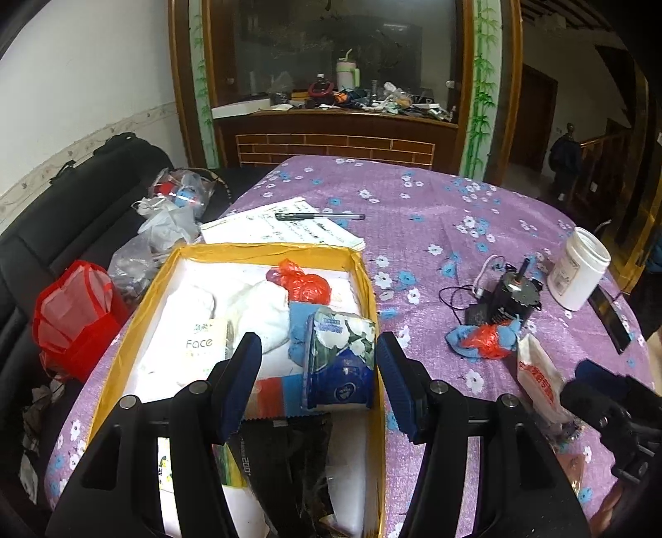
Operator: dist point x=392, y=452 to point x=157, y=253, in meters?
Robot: about 0.875 m
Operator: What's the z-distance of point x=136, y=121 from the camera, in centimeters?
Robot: about 100.8 cm
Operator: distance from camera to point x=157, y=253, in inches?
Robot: about 29.6 in
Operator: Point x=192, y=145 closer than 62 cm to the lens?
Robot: nope
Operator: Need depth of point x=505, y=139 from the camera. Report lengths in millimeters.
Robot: about 848 mm
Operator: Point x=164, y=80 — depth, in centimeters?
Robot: about 105.6 cm
